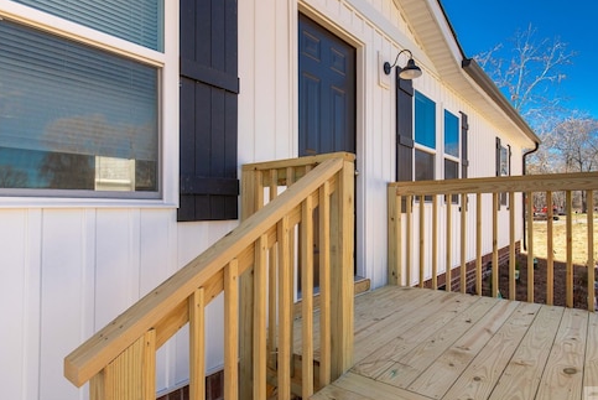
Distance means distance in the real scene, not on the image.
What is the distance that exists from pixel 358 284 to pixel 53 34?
261 cm

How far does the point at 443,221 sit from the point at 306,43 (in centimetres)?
307

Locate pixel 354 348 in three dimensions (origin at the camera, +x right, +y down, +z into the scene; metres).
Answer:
(0.30, 0.80, 2.02)

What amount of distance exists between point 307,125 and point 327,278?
1.67 meters

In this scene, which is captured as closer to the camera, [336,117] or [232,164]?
[232,164]

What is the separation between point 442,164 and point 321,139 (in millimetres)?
2769

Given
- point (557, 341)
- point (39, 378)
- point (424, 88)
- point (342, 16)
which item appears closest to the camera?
point (39, 378)

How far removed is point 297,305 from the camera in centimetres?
266

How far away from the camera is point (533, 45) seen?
15.4 m

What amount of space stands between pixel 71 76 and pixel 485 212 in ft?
22.3

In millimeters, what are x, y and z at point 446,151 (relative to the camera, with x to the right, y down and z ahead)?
(2162, -707, 5389)

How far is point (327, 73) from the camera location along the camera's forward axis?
325 centimetres

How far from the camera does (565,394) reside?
1488mm

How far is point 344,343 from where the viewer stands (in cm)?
174

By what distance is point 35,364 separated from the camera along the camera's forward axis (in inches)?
62.1

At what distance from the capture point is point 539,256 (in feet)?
29.3

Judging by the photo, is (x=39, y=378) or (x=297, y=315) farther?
(x=297, y=315)

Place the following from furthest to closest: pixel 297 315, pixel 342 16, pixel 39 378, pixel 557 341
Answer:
pixel 342 16 > pixel 297 315 > pixel 557 341 > pixel 39 378

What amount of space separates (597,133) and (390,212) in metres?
25.4

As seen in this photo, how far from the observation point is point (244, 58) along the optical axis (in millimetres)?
2419

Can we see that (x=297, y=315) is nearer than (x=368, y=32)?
Yes

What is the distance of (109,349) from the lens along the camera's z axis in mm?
1007

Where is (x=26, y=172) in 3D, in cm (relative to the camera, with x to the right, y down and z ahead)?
(-110, -11, 157)
